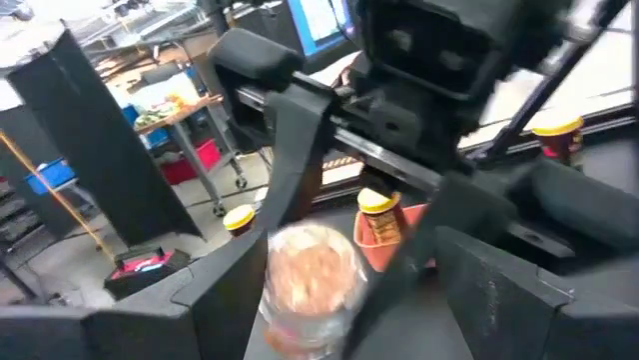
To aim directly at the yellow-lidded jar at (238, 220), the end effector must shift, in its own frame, down.
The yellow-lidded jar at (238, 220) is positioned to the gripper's left.
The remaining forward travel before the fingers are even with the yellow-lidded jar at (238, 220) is 35.8 cm.
